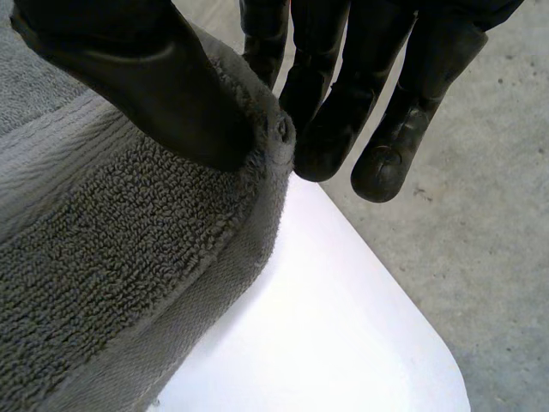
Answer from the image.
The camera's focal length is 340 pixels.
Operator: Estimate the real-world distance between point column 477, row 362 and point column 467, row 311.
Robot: About 3.2 inches
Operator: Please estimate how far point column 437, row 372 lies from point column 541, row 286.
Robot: About 7.4 inches
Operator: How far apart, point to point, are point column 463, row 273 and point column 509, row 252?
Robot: About 2.5 inches
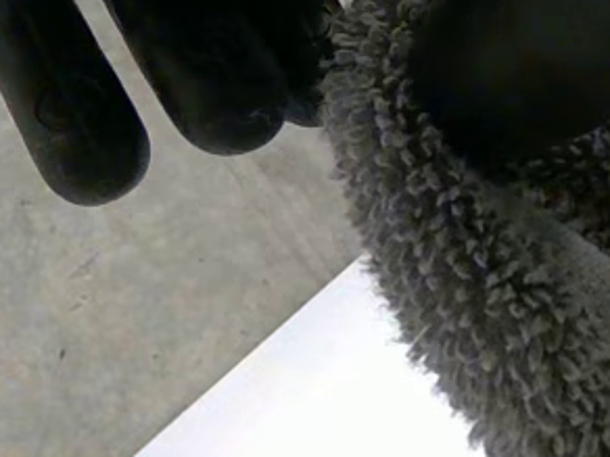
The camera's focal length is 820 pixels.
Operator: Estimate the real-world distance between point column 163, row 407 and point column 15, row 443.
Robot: About 4.5 inches
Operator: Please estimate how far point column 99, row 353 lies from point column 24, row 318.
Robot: About 2.5 inches
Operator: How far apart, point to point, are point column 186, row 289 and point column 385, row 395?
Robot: About 10.0 inches
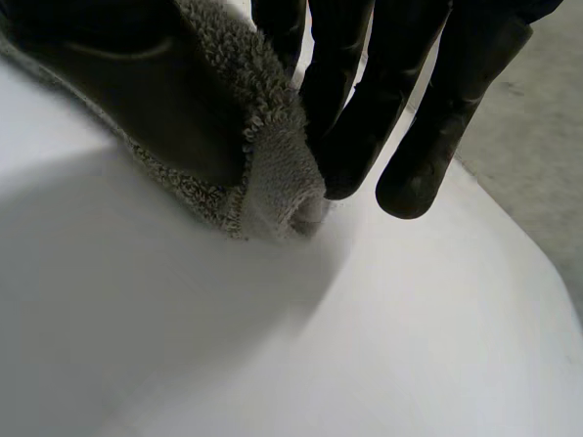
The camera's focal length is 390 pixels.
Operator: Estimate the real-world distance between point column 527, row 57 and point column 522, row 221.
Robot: About 8.5 inches
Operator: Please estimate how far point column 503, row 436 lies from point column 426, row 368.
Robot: About 2.4 inches
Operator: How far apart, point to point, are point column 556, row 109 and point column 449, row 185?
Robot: About 7.3 inches
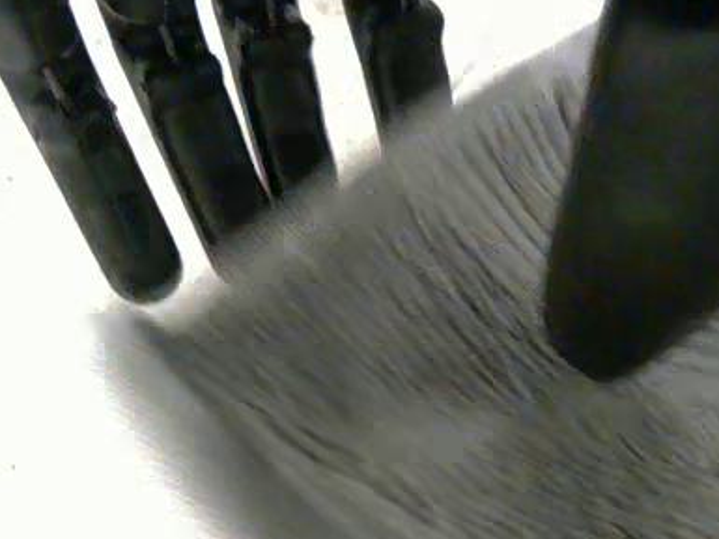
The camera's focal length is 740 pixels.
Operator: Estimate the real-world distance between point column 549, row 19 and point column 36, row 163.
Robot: About 14.6 inches
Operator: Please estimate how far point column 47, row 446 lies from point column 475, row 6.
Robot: About 18.2 inches
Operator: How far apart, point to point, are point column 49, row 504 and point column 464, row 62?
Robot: About 17.6 inches
